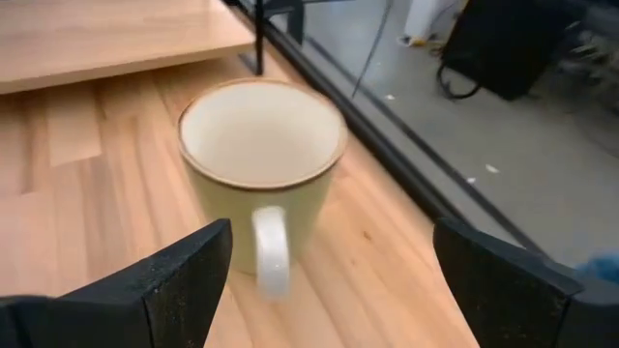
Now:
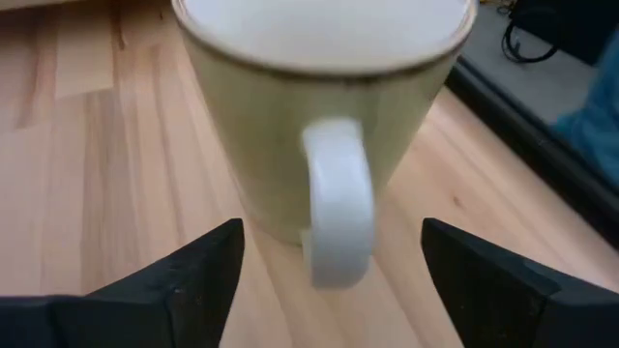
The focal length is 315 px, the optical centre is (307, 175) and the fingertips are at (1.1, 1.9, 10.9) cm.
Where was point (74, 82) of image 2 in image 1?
[67, 151]
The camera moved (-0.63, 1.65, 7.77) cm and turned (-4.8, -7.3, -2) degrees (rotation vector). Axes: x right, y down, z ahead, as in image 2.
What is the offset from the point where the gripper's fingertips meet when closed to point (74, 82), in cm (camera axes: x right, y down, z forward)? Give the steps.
In image 1: (67, 151)
Lens distortion: small
Without the rotation = (67, 151) rotated by (4.8, 7.3, 2) degrees = (124, 120)
Parallax in x = 124 − 74 = 50 px
Pixels from centre = 124 − 307 = -183 px
Depth = (focal length × move right − pixels from centre × move ahead) / parallax = (315 × (-0.63) − (-183) × 7.77) / 50 = (-198.45 − (-1421.91)) / 50 = 1223.46 / 50 = 24.5 cm
Right of the camera ≈ -18.3 cm
Down from the camera ≈ -7.3 cm
Offset = (right, down, depth) − fingertips = (-18.3, -7.3, 24.5) − (1.1, 1.9, 10.9) = (-19.4, -9.2, 13.6) cm
Between the fingers? no
